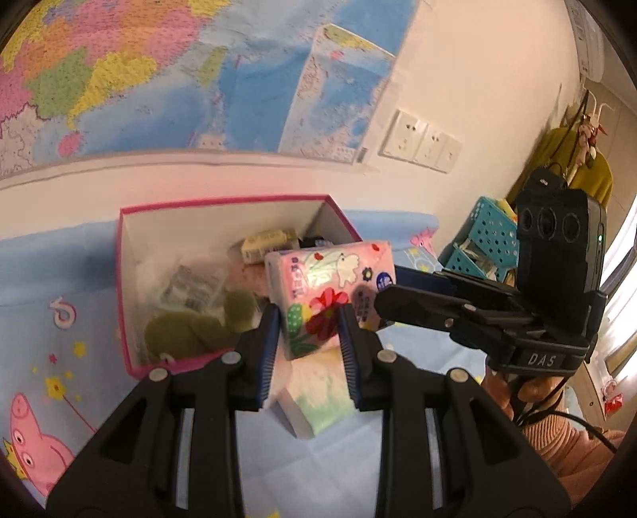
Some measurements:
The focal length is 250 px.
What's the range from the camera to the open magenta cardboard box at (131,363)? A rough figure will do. Depth: 5 inches.
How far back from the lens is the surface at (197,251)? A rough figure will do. Close to 12 inches.
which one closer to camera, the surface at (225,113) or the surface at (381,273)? The surface at (381,273), by the look of it.
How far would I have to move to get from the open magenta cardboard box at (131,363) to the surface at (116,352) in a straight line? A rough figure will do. Estimated: 4 inches.
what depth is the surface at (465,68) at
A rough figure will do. It's about 12 inches away.
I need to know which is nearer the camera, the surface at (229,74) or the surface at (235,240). Going with the surface at (229,74).
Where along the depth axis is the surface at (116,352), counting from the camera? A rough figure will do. About 8 inches from the camera.
